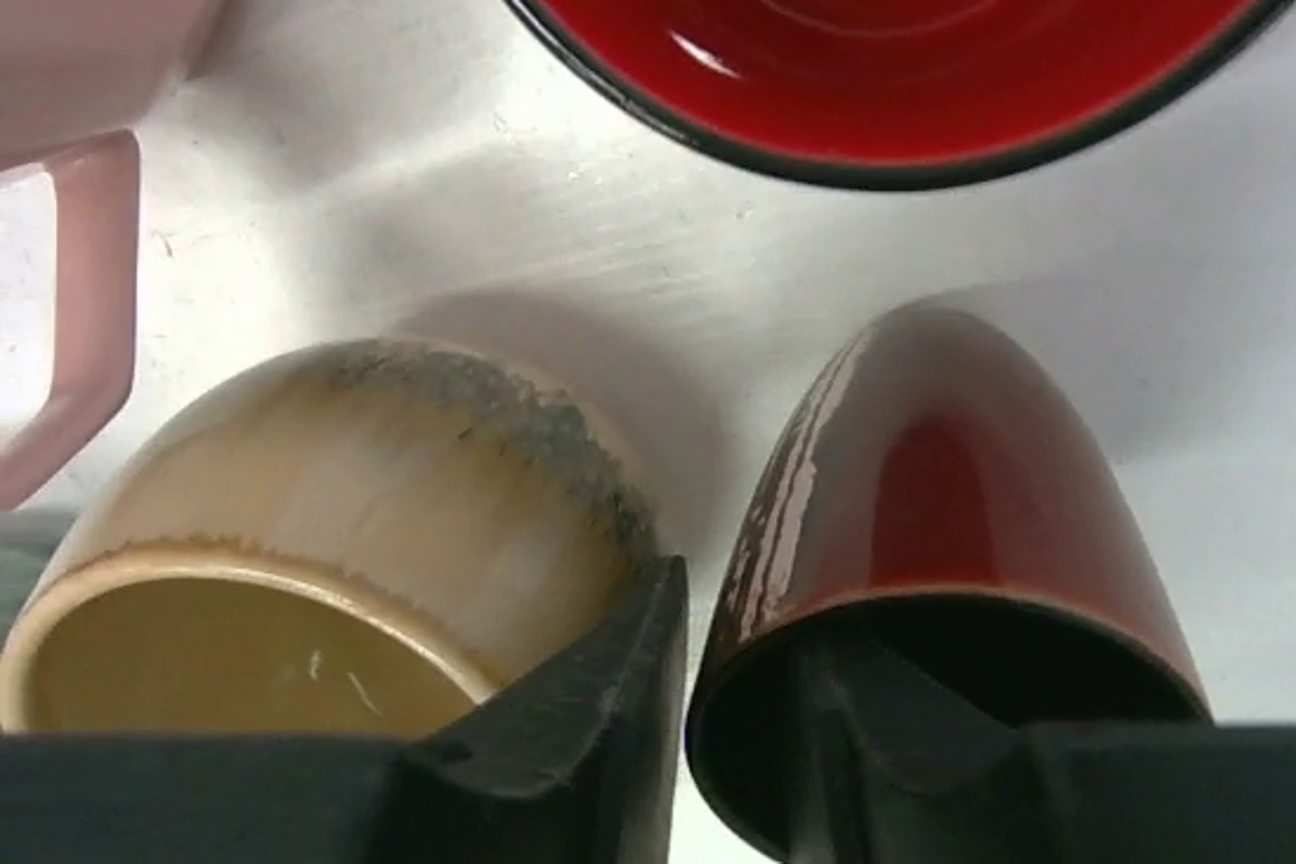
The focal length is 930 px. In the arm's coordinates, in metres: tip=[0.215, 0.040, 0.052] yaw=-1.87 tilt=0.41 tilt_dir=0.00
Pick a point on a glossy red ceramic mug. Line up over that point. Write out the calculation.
Glossy red ceramic mug: pixel (836, 41)
Spot straight below the gripper: (732, 578)
Gap right in the picture ≈ 0.011 m
Gap up in the picture ≈ 0.078 m
Picture right, in the arm's axes = (cos(yaw), sin(yaw)) = (cos(-1.87), sin(-1.87)) = (-0.295, -0.956)
Picture up, in the arm's axes = (-sin(yaw), cos(yaw)) = (0.956, -0.295)
Move = gap right × picture right + gap up × picture up = 0.011 × (-0.295, -0.956) + 0.078 × (0.956, -0.295) = (0.071, -0.034) m
Target = tip + move = (0.215, 0.040) + (0.071, -0.034) = (0.286, 0.006) m
Length of the move = √(0.071² + (-0.034)²) = 0.079 m
Lined up already (within 0.02 m)? 0.079 ≥ 0.02, so no
